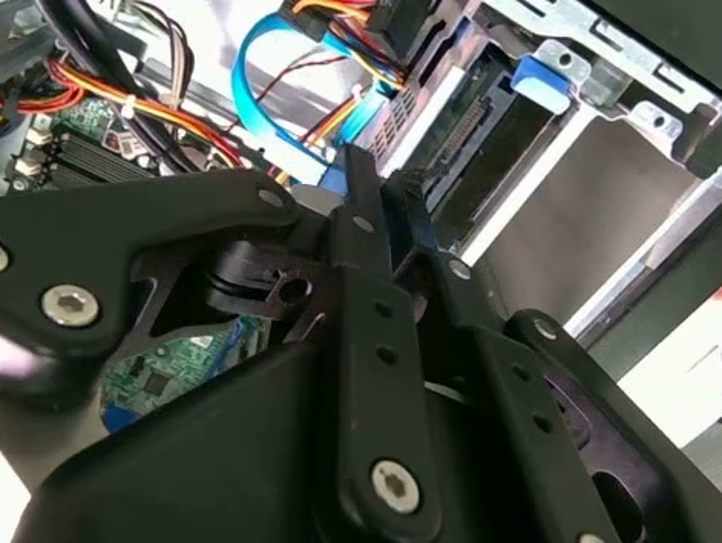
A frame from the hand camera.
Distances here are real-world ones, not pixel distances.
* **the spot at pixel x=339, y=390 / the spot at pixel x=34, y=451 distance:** 3.5 cm
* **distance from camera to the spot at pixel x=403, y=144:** 19.5 cm
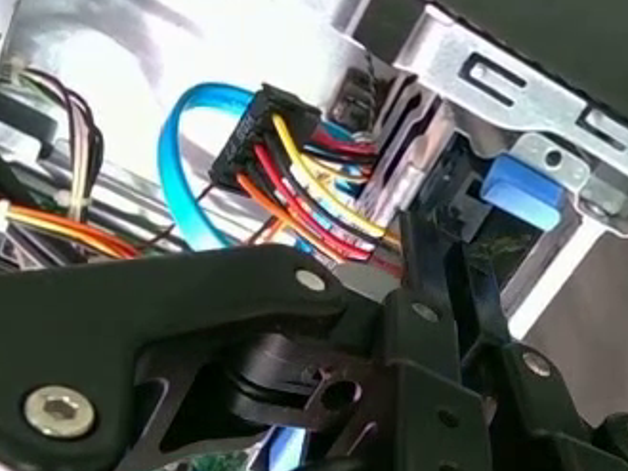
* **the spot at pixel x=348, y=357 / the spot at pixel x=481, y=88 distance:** 5.7 cm
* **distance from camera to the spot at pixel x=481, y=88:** 13.8 cm
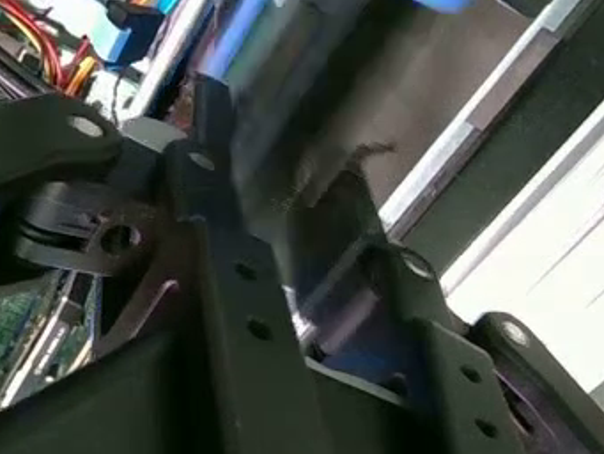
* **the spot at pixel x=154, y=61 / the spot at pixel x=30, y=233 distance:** 11.8 cm
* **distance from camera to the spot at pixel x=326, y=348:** 12.8 cm
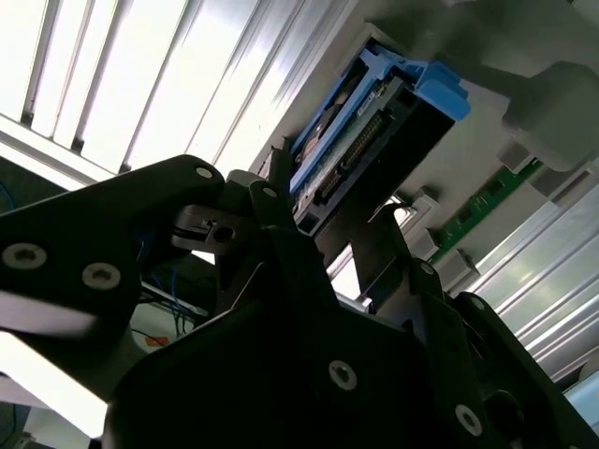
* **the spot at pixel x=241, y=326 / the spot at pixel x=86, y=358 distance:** 2.7 cm
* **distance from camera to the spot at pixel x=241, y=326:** 7.3 cm
